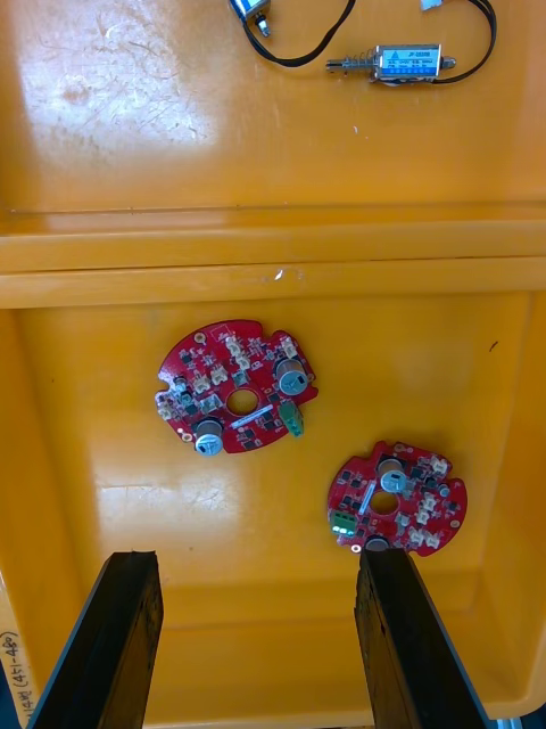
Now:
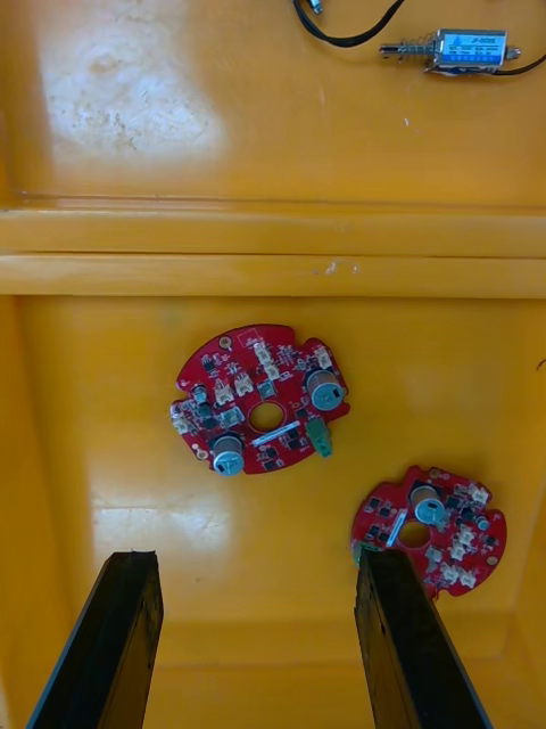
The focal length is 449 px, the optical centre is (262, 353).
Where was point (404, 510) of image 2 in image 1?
[373, 481]
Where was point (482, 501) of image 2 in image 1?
[443, 471]
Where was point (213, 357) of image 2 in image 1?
[189, 351]
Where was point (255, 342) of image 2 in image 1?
[226, 336]
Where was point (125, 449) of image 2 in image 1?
[119, 434]
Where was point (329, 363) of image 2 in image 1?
[294, 353]
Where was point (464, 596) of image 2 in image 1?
[431, 556]
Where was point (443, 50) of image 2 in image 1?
[382, 65]
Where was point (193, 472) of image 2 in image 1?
[181, 453]
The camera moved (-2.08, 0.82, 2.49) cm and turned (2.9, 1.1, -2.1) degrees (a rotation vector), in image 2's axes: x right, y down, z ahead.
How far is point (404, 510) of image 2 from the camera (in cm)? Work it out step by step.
Match in image 1: (373, 481)
Lens distortion: small
Corrected for the turn = (373, 481) rotated by (-2.9, -1.1, 2.1) degrees = (360, 509)
Shift in x = 360 - 404 = -44 px
Pixels from centre = 360 - 262 = 98 px
Depth = (focal length * move right - pixels from centre * move ahead) / shift = (449 * (-2.08) - 98 * 2.49) / (-44) = (-933.92 - 244.02) / (-44) = -1177.94 / (-44) = 26.8 cm
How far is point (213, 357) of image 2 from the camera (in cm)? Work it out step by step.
Match in image 1: (189, 351)
Lens distortion: small
Corrected for the turn = (189, 351) rotated by (-2.9, -1.1, 2.1) degrees = (180, 371)
Shift in x = 180 - 213 = -33 px
Pixels from centre = 180 - 262 = -82 px
Depth = (focal length * move right - pixels from centre * move ahead) / shift = (449 * (-2.08) - (-82) * 2.49) / (-33) = (-933.92 - (-204.18)) / (-33) = -729.74 / (-33) = 22.1 cm
